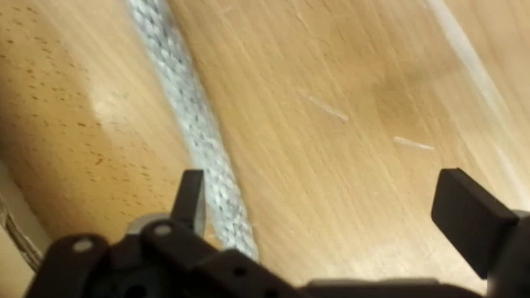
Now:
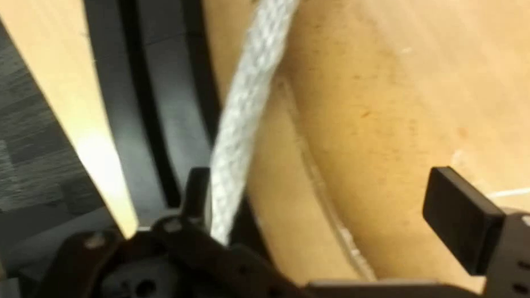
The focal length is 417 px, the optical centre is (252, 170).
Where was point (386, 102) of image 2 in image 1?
[117, 149]
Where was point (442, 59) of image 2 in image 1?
[159, 107]
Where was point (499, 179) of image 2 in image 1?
[226, 218]
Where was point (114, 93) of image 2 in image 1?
out of view
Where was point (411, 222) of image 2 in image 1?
hidden
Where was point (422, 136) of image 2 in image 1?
[156, 181]
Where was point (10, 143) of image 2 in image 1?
out of view
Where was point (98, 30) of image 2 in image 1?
out of view
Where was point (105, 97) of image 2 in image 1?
out of view
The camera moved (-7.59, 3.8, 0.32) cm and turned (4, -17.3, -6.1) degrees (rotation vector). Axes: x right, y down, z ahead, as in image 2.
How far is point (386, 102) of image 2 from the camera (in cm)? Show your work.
Match in image 1: (117, 149)
Lens distortion: small
With the camera's turn undone = (117, 149) rotated by (-4, 17.3, 6.1) degrees = (249, 172)
Shift in x = 249 − 386 = -137 px
Pixels from centre = 249 − 252 = -3 px
Depth = (focal length × move right − pixels from centre × move ahead) / shift = (417 × (-7.59) − (-3) × 0.32) / (-137) = (-3165.03 − (-0.96)) / (-137) = -3164.07 / (-137) = 23.1 cm
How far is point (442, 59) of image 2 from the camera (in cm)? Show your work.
Match in image 1: (159, 107)
Lens distortion: small
With the camera's turn undone = (159, 107) rotated by (-4, 17.3, 6.1) degrees = (292, 135)
Shift in x = 292 − 442 = -150 px
Pixels from centre = 292 − 252 = 40 px
Depth = (focal length × move right − pixels from centre × move ahead) / shift = (417 × (-7.59) − 40 × 0.32) / (-150) = (-3165.03 − 12.8) / (-150) = -3177.83 / (-150) = 21.2 cm
